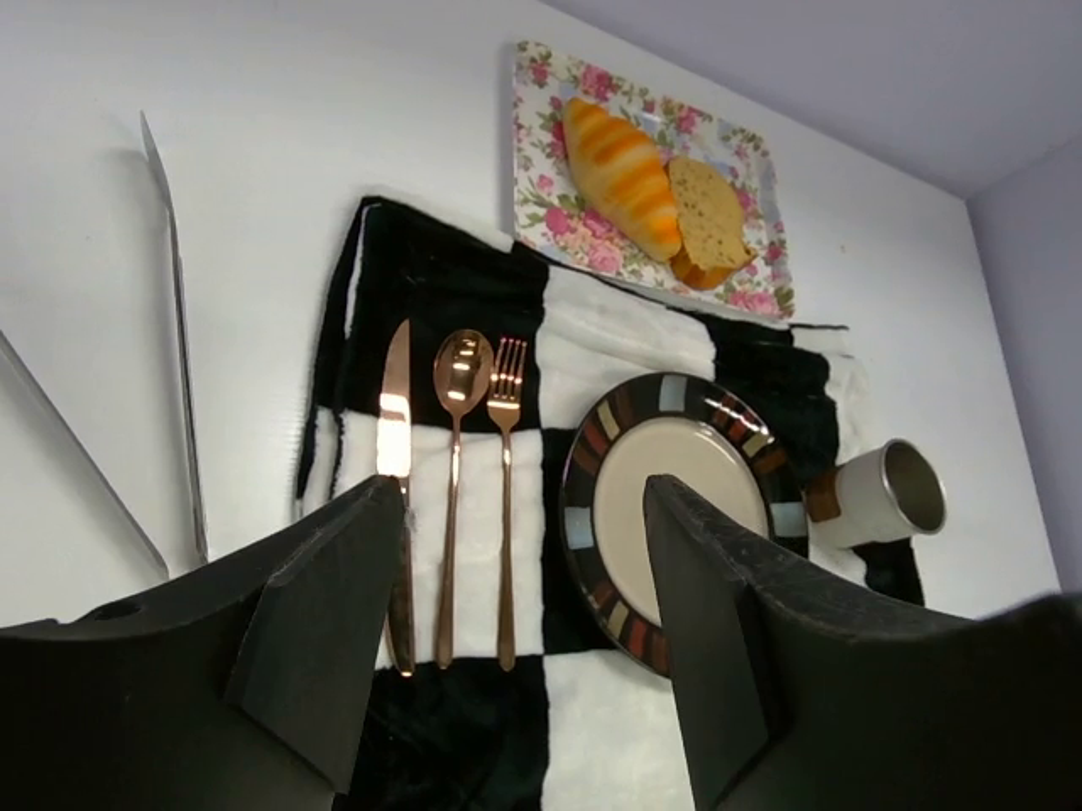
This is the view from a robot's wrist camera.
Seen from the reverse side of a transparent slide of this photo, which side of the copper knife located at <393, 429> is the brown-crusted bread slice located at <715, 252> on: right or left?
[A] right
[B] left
B
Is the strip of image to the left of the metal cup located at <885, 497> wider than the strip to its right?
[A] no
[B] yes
B
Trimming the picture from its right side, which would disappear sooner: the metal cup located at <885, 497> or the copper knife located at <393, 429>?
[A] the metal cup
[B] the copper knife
A
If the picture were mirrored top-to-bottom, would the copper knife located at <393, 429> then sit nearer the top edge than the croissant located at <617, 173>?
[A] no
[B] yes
B
